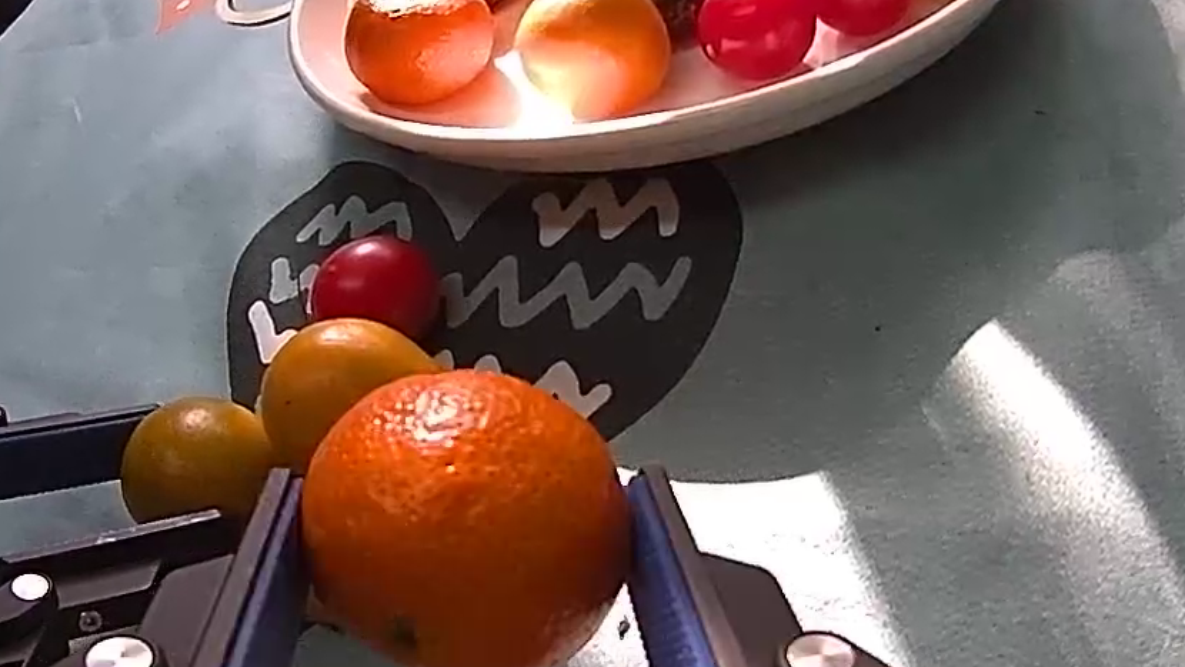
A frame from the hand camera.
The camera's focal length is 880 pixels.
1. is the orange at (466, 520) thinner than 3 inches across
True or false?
true
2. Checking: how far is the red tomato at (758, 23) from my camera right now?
8.1 inches
